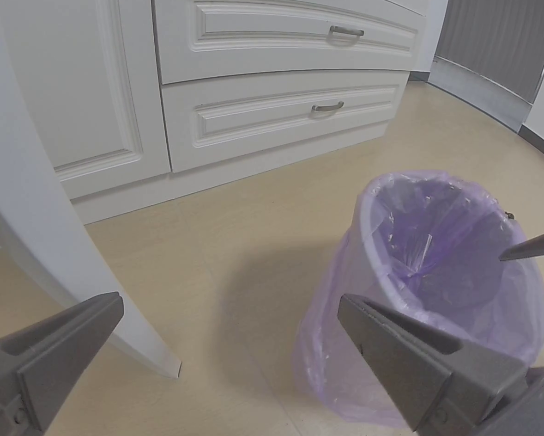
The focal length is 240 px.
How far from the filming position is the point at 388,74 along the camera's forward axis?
24.04 inches

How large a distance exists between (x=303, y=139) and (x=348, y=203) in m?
0.196

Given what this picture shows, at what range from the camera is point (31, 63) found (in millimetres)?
171

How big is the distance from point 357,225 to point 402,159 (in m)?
0.714

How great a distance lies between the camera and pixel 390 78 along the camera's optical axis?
632 mm

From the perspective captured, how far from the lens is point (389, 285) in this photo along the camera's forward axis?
0.530ft

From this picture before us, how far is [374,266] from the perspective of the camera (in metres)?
0.170

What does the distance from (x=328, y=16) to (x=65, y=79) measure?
486mm

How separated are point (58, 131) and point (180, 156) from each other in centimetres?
22.5

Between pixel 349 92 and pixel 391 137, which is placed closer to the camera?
pixel 349 92

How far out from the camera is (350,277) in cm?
19.6

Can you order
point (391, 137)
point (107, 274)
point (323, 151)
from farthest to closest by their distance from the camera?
point (391, 137), point (323, 151), point (107, 274)

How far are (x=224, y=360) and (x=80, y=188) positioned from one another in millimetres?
378

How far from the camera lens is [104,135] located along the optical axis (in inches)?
12.17

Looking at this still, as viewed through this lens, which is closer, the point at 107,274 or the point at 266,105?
the point at 107,274

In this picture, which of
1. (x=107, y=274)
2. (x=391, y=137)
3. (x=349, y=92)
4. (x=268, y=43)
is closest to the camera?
(x=107, y=274)

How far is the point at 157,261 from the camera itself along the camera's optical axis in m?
0.402

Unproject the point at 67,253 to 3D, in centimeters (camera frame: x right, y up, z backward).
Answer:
(-7.6, -1.6, -7.0)

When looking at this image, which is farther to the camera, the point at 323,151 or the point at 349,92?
the point at 323,151

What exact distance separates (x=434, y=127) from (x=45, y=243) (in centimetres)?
142.7

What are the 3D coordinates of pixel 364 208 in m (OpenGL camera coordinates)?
(0.080, 0.007, -0.207)

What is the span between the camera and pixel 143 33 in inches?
9.41

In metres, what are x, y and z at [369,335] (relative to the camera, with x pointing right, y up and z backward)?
(0.033, -0.039, -0.075)
